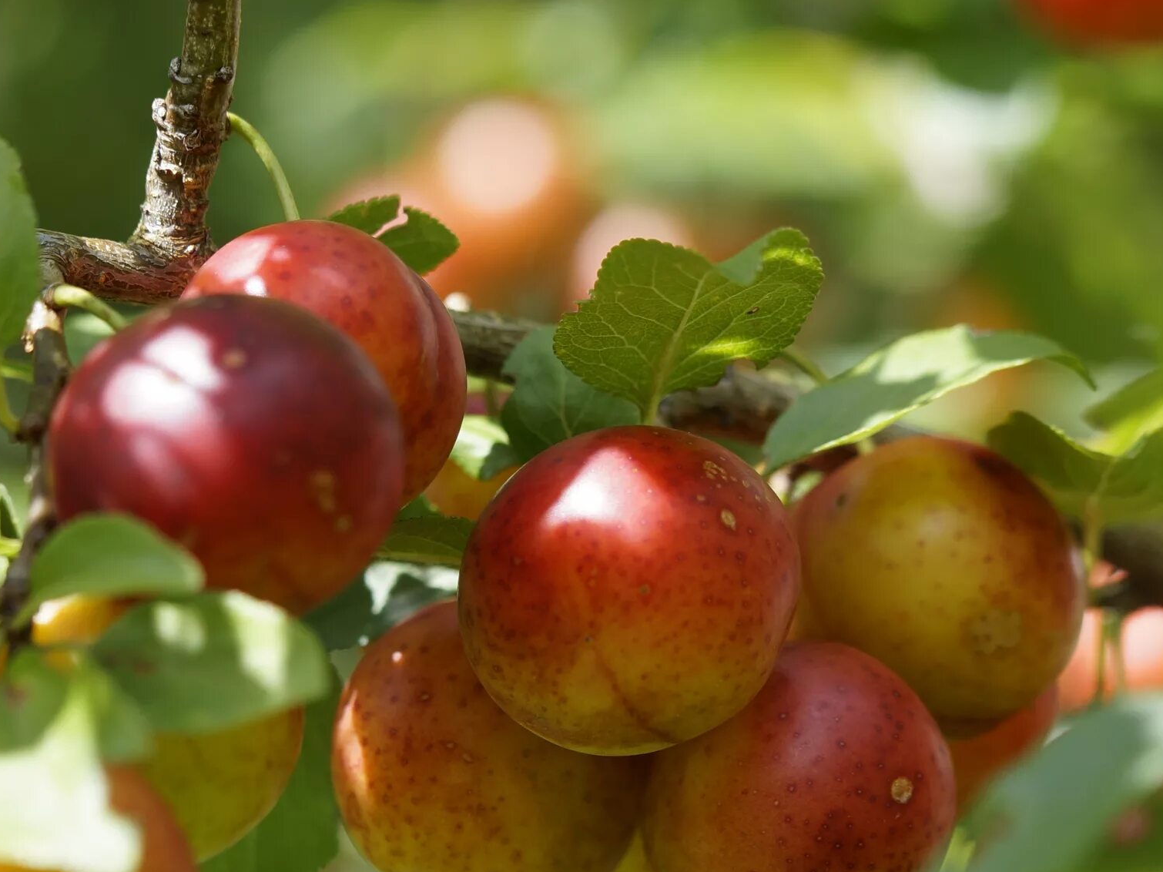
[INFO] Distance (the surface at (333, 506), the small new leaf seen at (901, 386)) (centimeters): 6.5
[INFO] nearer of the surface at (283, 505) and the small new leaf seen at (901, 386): surface at (283, 505)
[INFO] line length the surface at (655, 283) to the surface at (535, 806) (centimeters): 4.4
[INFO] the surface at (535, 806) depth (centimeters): 26.2
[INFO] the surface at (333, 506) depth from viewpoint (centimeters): 22.1
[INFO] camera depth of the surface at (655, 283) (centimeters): 25.4
